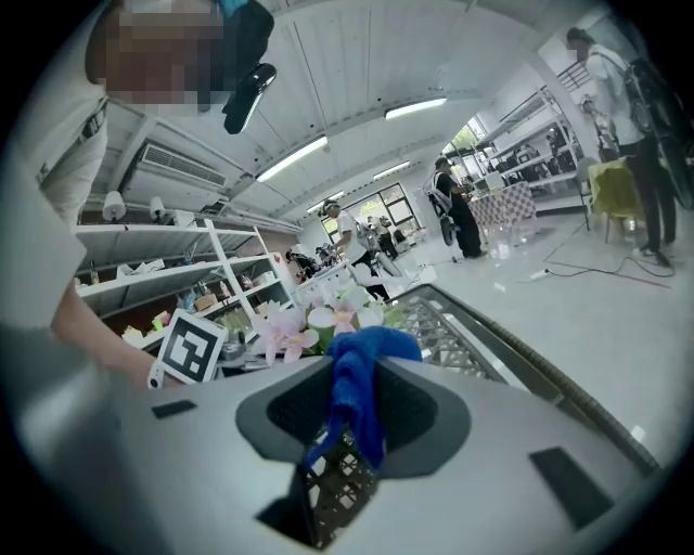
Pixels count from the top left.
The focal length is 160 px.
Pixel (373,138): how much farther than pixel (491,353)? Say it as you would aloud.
two hundred sixty-six centimetres
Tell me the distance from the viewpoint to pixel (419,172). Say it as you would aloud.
four hundred forty-three centimetres
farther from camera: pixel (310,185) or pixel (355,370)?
pixel (310,185)
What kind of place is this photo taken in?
A large indoor room with shelves
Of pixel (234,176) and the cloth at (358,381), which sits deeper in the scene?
pixel (234,176)
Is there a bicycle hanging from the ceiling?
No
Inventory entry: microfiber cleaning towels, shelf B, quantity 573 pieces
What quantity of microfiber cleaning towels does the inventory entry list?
573 pieces
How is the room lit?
It is brightly lit by long ceiling lights, with some daylight coming through the windows.
